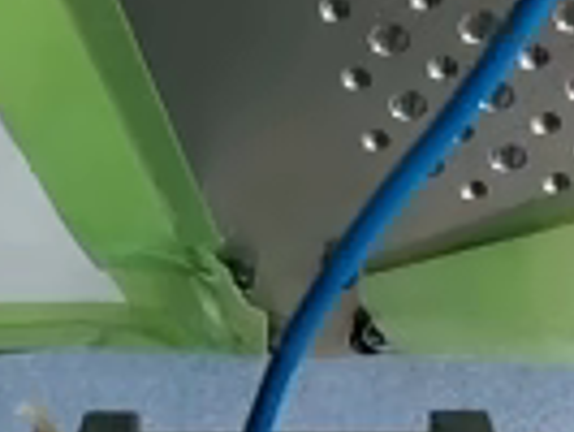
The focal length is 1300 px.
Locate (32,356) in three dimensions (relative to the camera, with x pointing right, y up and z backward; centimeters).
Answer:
(-8.6, -4.7, -43.2)

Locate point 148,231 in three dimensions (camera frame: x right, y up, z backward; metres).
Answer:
(-0.039, -0.004, -0.363)

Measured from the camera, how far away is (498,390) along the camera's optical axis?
42.5 cm

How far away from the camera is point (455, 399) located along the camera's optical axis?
425 mm

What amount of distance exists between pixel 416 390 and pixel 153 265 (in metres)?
0.100

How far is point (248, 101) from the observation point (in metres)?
0.319

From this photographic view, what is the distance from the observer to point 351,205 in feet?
1.120

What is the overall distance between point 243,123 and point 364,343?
89 millimetres

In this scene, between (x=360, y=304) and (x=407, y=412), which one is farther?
(x=407, y=412)

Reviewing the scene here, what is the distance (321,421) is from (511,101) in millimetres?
157

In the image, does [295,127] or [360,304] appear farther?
[360,304]

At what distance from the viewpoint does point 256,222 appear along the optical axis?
35.3 centimetres

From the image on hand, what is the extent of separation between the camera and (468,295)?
0.352m

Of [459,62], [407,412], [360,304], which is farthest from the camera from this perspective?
[407,412]

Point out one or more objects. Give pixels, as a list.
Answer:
- blue cable (472, 92)

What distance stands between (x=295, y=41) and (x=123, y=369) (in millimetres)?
167

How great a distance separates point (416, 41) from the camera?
29.6 centimetres

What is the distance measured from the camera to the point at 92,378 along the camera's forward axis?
1.424 ft
